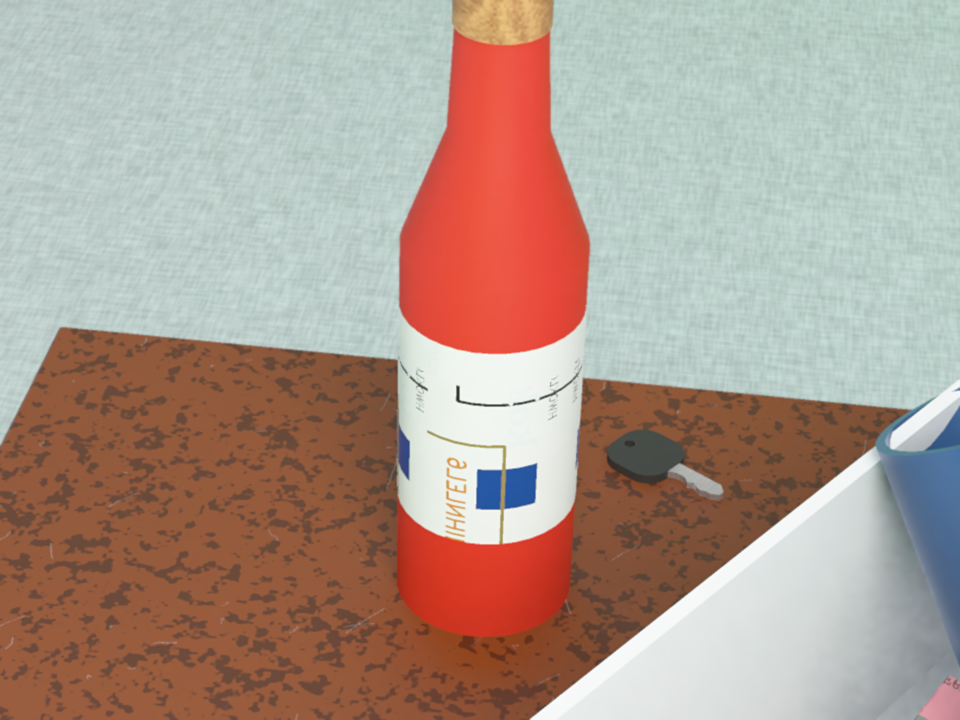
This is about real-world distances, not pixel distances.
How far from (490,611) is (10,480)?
192 mm

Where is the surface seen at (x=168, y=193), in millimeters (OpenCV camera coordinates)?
(-332, -178, 2593)

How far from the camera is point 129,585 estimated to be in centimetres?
83.4

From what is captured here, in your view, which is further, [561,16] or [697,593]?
[561,16]

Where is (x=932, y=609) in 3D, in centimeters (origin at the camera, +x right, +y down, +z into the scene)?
(14.6, 8.0, 78.4)

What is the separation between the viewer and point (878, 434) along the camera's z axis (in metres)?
0.92

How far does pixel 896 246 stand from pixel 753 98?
340 mm

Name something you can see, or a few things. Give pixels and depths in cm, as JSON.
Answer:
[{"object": "key", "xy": [657, 462], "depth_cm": 89.4}]

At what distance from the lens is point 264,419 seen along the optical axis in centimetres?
91.6

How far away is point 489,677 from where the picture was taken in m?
0.80

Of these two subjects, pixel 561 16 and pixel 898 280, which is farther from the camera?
pixel 561 16

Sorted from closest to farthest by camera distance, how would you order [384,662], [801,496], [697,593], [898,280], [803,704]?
[697,593]
[803,704]
[384,662]
[801,496]
[898,280]

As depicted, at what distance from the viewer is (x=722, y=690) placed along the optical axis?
0.68 meters

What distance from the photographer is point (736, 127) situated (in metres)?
2.74

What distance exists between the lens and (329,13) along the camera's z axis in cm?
295.3

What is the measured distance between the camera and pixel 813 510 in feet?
2.24

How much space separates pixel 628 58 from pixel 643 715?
227.6 cm

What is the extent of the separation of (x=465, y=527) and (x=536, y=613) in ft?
0.16
